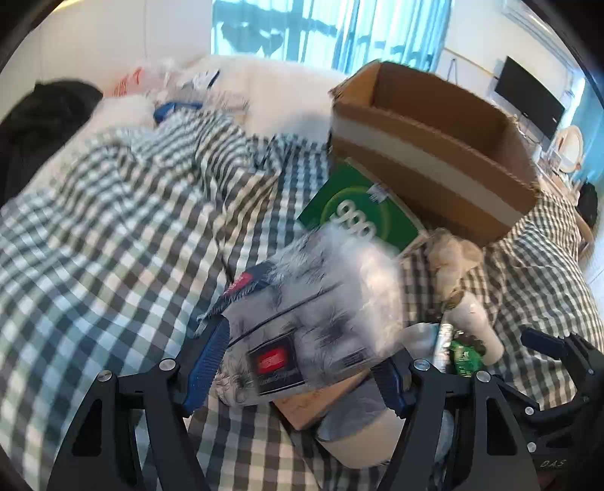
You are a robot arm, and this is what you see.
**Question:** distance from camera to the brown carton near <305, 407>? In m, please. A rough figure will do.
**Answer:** 0.13 metres

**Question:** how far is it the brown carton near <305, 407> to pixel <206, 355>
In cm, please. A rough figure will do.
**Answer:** 9 centimetres

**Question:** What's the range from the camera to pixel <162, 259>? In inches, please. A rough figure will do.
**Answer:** 6 inches

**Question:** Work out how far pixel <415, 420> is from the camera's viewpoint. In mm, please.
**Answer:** 47 millimetres

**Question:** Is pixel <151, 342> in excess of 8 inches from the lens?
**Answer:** No

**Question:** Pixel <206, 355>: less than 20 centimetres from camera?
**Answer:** Yes

